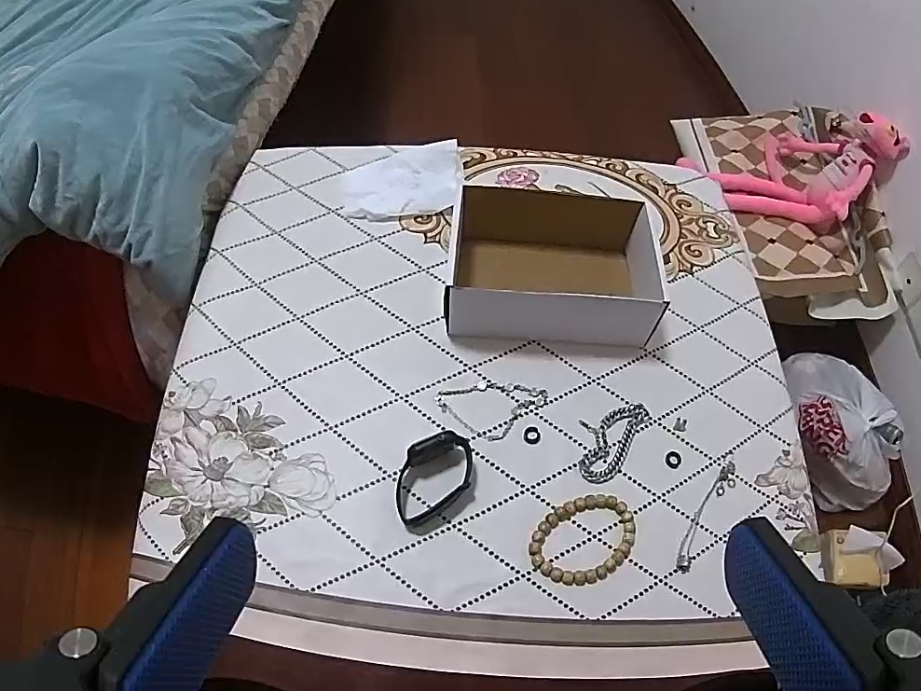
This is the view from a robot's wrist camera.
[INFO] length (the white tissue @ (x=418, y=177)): 0.132m
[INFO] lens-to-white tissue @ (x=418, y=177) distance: 0.593m
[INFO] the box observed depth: 0.547m
